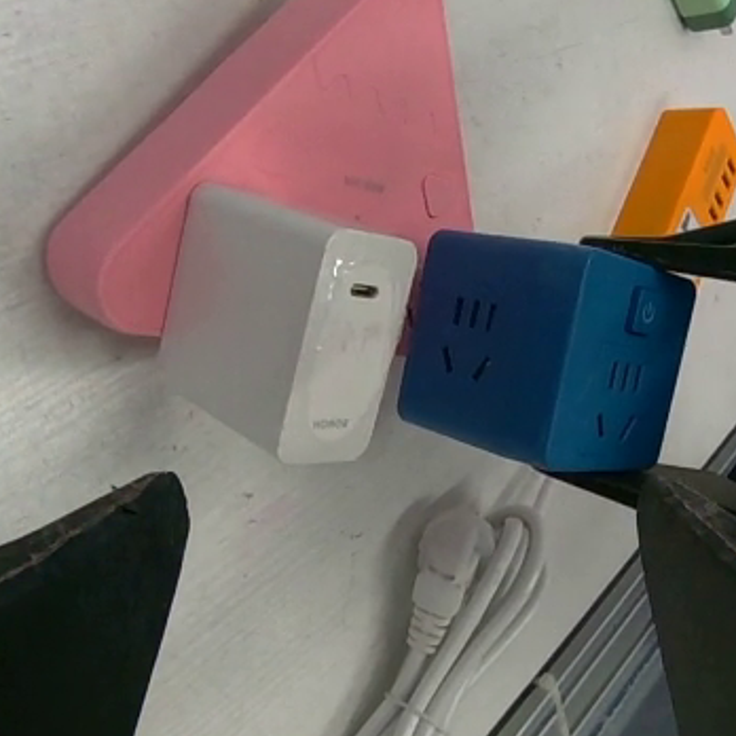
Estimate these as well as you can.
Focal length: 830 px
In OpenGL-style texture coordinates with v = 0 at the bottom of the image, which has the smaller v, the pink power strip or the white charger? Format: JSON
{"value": "the white charger"}
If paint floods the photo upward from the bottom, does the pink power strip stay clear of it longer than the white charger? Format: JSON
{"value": "yes"}
